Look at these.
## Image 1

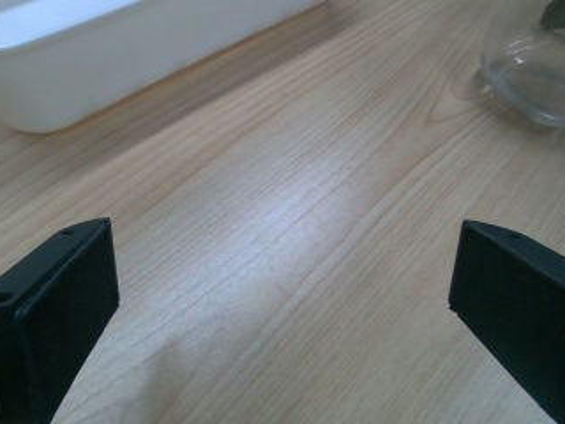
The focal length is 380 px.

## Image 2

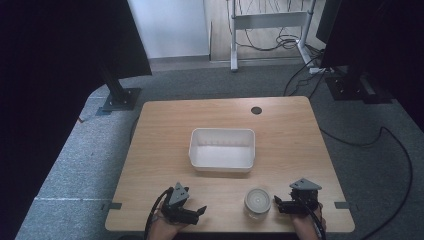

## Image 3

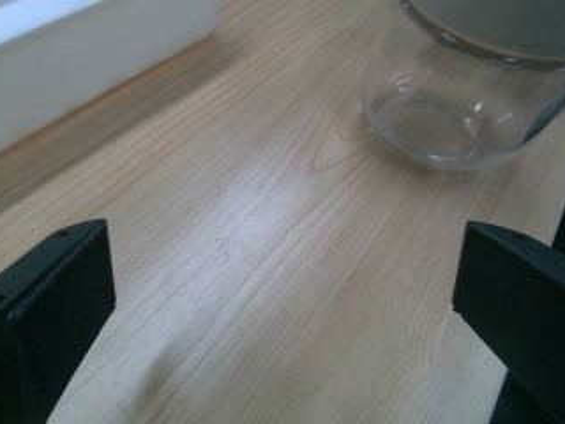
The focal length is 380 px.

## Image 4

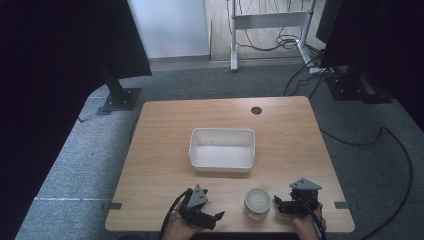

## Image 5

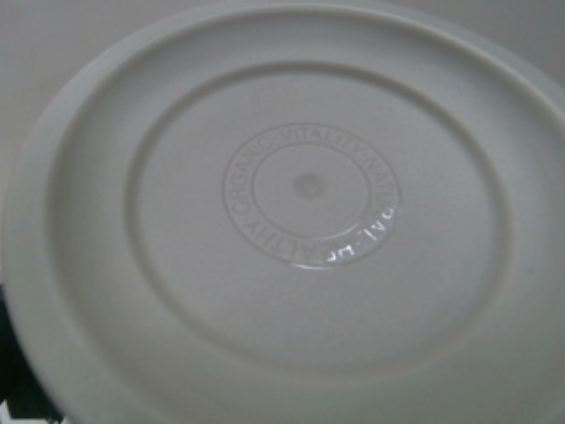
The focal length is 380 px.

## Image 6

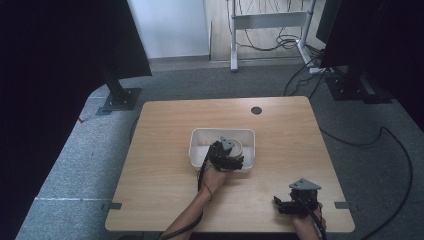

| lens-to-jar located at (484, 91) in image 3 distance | 6 inches |
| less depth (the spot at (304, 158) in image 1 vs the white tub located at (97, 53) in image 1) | the white tub located at (97, 53) in image 1 |
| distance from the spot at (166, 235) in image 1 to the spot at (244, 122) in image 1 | 3 inches |
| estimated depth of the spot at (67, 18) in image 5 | 4 inches |
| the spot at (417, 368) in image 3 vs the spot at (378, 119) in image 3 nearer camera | the spot at (417, 368) in image 3 |
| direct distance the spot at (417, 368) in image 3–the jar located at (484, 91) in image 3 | 4 inches |
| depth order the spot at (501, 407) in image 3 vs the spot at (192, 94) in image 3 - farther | the spot at (192, 94) in image 3 |
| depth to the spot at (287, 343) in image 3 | 5 inches |
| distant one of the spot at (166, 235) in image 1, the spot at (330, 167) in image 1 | the spot at (330, 167) in image 1 |
